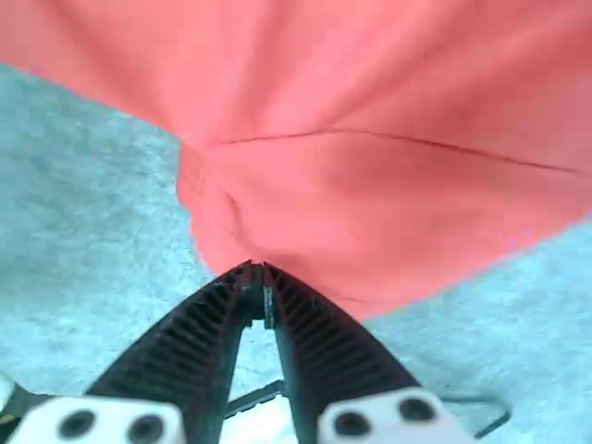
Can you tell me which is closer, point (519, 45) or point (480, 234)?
point (519, 45)

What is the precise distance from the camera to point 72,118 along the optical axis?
0.147 m

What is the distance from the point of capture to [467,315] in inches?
8.14

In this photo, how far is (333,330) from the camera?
101 mm

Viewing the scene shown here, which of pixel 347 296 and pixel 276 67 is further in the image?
pixel 347 296

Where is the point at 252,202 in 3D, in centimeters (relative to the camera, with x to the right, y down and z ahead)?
(-1.5, -0.6, 16.2)

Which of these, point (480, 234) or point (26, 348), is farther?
point (26, 348)

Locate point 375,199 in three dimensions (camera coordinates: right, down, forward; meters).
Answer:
(0.032, -0.007, 0.161)

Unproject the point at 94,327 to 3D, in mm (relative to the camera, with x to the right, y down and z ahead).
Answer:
(-100, 57, 216)

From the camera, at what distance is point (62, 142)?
15.3 cm

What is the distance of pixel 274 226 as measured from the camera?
0.169 meters

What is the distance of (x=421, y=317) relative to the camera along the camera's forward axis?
20.8cm

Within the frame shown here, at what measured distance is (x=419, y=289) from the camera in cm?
19.1

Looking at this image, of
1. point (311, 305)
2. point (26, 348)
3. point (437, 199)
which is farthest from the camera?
point (26, 348)

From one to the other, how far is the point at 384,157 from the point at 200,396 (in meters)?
0.103

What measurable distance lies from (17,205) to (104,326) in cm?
7.6

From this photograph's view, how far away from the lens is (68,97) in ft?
0.468

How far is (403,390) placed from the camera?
0.265 feet

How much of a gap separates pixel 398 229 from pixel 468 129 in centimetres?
4.6

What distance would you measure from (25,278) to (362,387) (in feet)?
0.581

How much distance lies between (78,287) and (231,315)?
12.4 cm

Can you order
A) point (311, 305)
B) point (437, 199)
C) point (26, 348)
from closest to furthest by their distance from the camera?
point (311, 305), point (437, 199), point (26, 348)

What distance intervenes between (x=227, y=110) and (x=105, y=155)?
0.166ft
